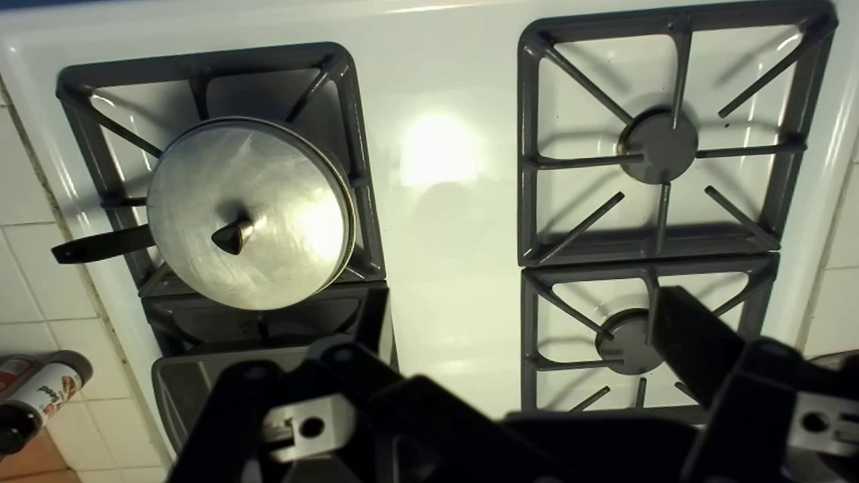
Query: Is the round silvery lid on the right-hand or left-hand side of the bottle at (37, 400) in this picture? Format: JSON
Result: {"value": "right"}
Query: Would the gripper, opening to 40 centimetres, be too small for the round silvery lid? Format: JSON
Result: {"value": false}
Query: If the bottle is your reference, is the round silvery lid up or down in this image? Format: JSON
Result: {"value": "up"}
